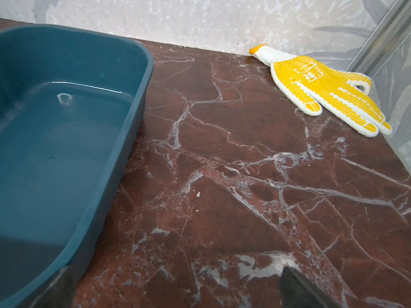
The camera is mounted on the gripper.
> The yellow dotted glove seen at <329, 91> is the target. How far do I shift sideways and vertically to align? Use a full sentence.
Centering the claw on the yellow dotted glove seen at <329, 91> means moving it 22.9 centimeters right and 2.7 centimeters up.
> How far should I advance the hand so its fingertips are level with the yellow dotted glove seen at <329, 91>? Use a full sentence.
Along the gripper's pointing direction, the yellow dotted glove seen at <329, 91> lies ahead of the fingertips by 26.3 centimeters.
